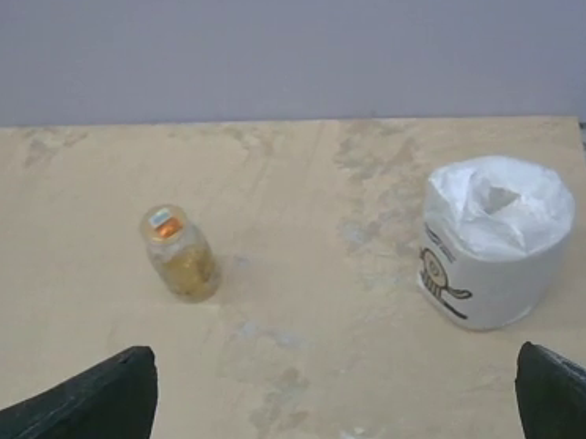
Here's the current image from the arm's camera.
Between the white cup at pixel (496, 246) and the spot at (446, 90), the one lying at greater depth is the spot at (446, 90).
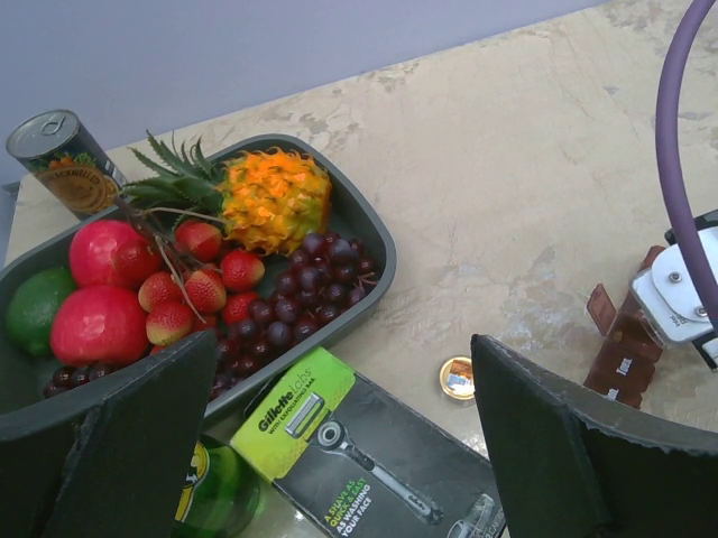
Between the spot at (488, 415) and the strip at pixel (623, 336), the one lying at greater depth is the strip at pixel (623, 336).
